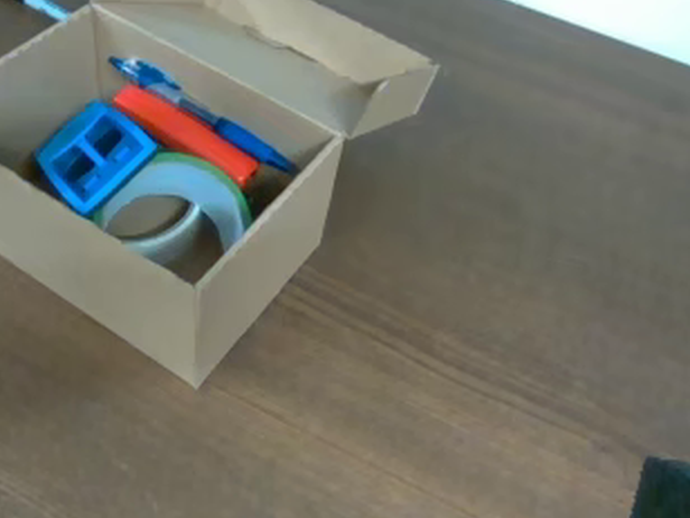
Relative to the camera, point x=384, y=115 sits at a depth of 47.0 cm.
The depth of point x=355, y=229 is 50.4 cm.
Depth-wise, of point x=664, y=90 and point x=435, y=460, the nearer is point x=435, y=460.
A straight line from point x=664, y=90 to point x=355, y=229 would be 34.2 cm long.
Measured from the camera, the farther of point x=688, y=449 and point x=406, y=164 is point x=406, y=164.
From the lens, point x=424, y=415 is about 43.0 cm away.
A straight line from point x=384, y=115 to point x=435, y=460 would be 21.4 cm long.
